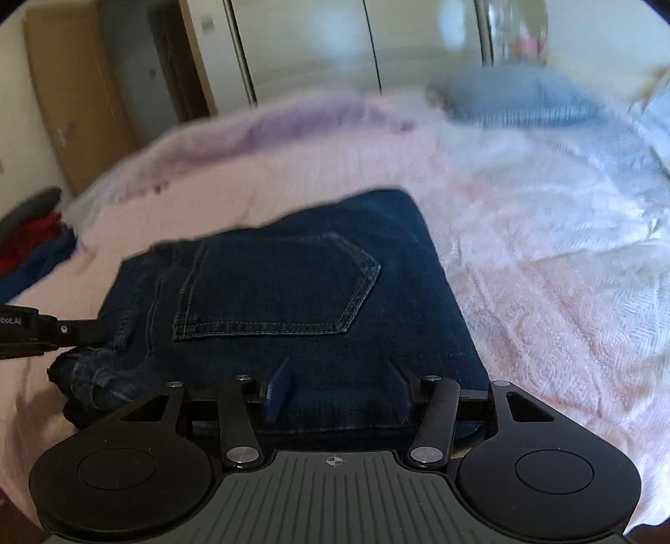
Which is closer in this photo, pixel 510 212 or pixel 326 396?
pixel 326 396

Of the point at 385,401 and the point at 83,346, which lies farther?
the point at 83,346

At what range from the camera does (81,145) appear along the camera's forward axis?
4.009ft

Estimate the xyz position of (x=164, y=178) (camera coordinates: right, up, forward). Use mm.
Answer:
(-394, 273, 637)

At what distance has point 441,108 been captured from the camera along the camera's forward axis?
68.1 cm

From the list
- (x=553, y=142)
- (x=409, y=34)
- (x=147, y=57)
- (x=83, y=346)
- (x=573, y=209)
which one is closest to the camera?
(x=83, y=346)

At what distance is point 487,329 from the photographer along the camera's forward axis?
0.18 meters

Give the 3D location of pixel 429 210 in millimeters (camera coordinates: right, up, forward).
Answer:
(110, 88, 316)

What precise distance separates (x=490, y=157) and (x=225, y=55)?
179.9 cm

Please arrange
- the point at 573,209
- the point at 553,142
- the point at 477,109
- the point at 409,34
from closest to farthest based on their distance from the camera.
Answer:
the point at 573,209 < the point at 553,142 < the point at 477,109 < the point at 409,34

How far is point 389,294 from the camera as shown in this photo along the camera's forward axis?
0.19m

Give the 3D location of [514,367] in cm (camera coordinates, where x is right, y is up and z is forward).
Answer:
(10.8, -4.5, 15.4)

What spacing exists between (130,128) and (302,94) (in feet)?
5.33

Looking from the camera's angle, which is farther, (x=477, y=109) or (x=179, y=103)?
(x=179, y=103)

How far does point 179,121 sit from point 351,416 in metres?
2.86

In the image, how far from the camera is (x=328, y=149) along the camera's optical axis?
1.856 ft

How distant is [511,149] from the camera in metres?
0.43

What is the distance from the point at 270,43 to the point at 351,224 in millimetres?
1871

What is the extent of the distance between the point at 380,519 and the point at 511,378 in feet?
0.48

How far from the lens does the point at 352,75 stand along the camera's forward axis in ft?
5.05

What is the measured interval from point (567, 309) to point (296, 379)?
191 mm

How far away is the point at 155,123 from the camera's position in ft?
7.02

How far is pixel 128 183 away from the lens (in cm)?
63.8
